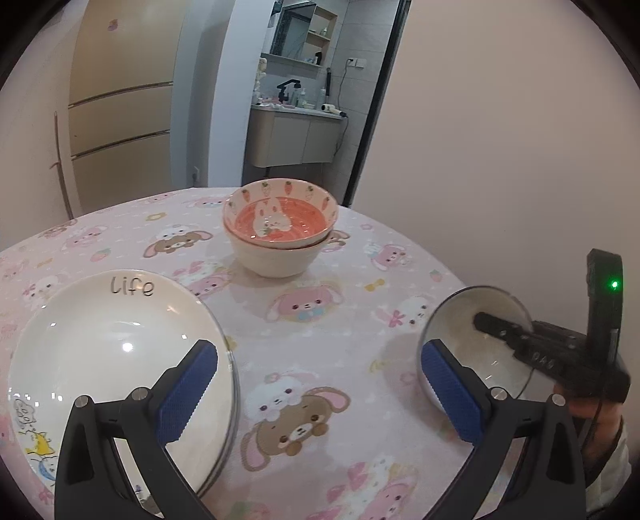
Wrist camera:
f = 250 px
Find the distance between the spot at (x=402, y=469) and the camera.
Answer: About 137 mm
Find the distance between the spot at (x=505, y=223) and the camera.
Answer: About 381 mm
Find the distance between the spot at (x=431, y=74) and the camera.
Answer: About 358 mm
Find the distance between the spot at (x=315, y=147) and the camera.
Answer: About 1720 mm
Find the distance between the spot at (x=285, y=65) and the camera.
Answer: About 1446 mm
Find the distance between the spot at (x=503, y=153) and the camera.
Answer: About 333 mm
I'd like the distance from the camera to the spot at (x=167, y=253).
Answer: About 269 mm
